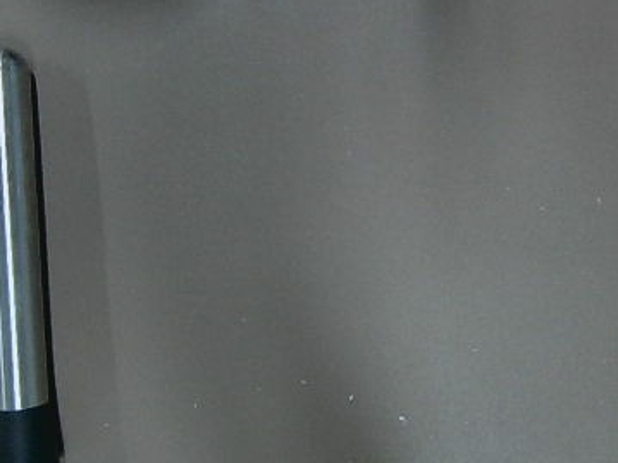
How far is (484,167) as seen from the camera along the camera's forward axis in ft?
1.247

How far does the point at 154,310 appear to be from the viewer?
40.0 centimetres

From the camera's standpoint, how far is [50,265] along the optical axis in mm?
404

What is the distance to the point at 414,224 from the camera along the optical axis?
1.264ft

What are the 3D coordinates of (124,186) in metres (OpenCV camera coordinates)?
(-0.091, -0.022, 0.398)

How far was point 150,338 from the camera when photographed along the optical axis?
0.401m

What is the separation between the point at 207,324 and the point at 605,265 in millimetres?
195

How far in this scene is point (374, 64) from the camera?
382 mm

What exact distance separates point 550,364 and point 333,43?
18.7cm

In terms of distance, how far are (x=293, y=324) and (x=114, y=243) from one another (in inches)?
3.85

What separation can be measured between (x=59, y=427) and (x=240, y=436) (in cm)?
9.1

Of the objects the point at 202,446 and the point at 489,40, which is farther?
the point at 202,446

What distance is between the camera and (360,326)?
0.391 m

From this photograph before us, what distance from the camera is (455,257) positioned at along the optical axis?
0.384 m

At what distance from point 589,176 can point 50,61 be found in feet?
0.885

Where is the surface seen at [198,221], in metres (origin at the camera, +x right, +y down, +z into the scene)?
(-0.054, -0.005, 0.395)

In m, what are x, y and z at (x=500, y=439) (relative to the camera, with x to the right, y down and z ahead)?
(0.093, 0.101, 0.388)

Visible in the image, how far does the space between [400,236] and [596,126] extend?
4.21 inches

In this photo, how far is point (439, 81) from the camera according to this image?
0.380 metres
